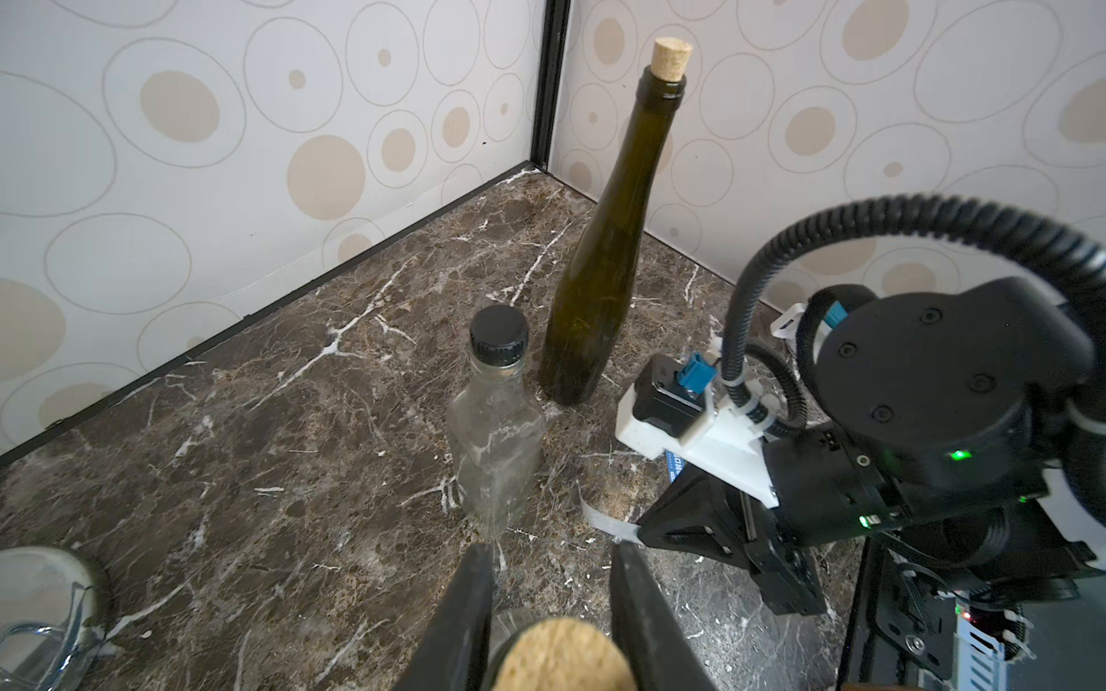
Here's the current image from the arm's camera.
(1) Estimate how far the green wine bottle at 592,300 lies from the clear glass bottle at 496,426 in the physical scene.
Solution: Looks like 15.9 cm.
